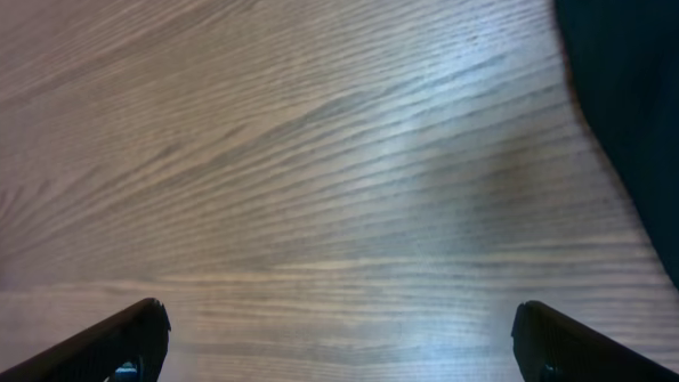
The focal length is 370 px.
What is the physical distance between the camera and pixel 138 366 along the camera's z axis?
83mm

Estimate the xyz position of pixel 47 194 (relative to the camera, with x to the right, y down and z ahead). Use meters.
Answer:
(-0.319, 0.004, 0.401)

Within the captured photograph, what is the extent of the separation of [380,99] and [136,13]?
0.735 ft

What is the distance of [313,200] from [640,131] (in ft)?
0.672

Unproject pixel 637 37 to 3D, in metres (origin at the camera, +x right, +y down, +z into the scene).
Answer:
(0.149, -0.077, 0.181)

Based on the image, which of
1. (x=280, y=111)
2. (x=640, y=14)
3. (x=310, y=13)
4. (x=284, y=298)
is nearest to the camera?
(x=640, y=14)

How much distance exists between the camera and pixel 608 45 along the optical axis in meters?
0.186

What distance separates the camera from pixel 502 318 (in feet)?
0.834

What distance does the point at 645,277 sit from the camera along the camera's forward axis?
0.218 metres

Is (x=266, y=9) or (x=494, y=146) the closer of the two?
(x=494, y=146)

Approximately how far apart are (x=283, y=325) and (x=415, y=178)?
0.176 metres

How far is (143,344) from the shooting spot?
3.33 inches

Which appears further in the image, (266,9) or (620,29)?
(266,9)

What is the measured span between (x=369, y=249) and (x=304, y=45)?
156mm

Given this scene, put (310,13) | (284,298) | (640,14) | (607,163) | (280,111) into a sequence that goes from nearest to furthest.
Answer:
1. (640,14)
2. (607,163)
3. (310,13)
4. (280,111)
5. (284,298)

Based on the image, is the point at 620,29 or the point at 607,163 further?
the point at 607,163

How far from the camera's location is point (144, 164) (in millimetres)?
340

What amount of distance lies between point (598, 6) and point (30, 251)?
1.907 ft

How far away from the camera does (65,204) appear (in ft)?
1.291

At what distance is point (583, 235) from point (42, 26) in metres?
0.486

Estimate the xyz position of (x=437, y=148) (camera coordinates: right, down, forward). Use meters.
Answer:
(0.065, -0.028, 0.244)

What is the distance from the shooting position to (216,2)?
0.912 ft

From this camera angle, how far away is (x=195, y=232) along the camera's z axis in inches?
13.24
